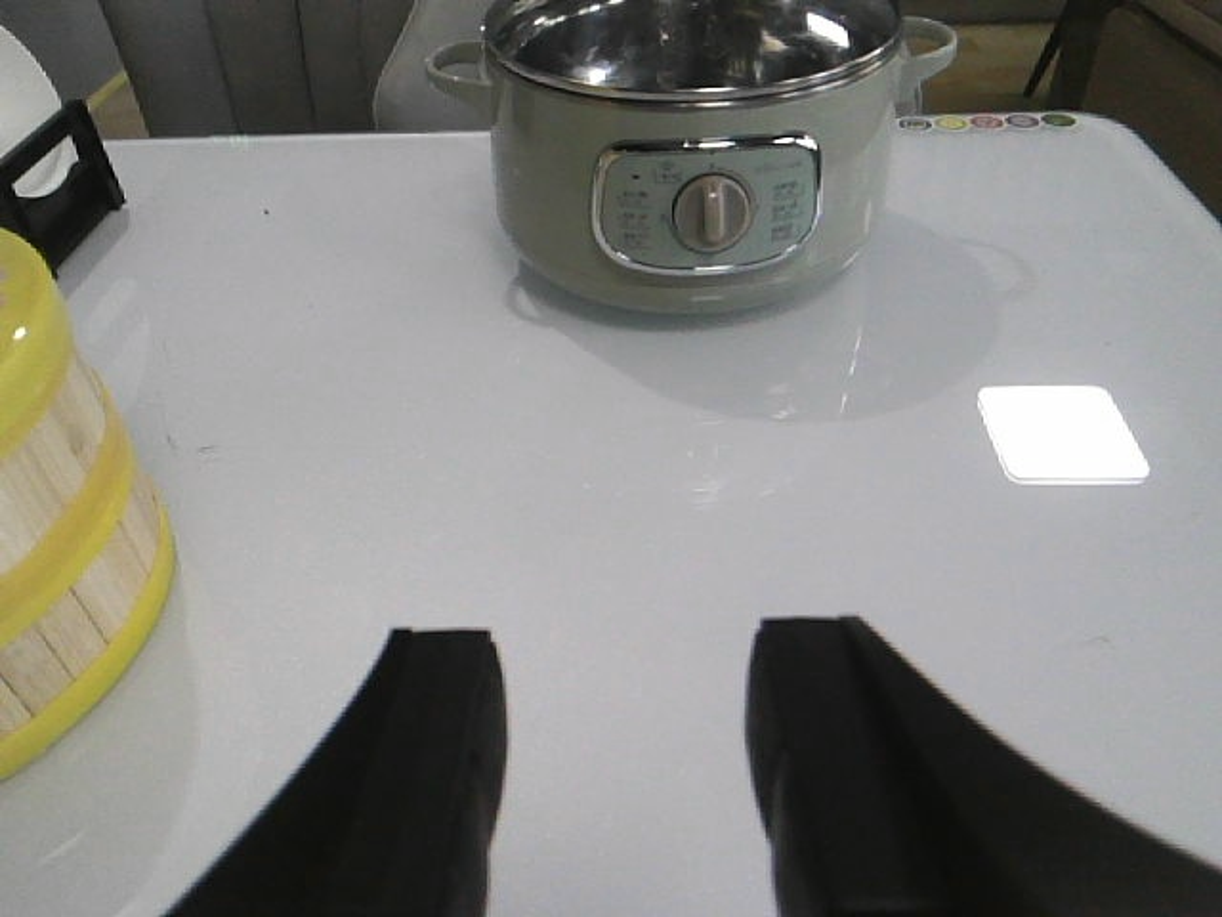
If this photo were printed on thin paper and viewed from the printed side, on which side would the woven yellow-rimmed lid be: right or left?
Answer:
left
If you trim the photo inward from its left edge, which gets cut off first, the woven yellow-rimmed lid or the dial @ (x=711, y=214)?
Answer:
the woven yellow-rimmed lid
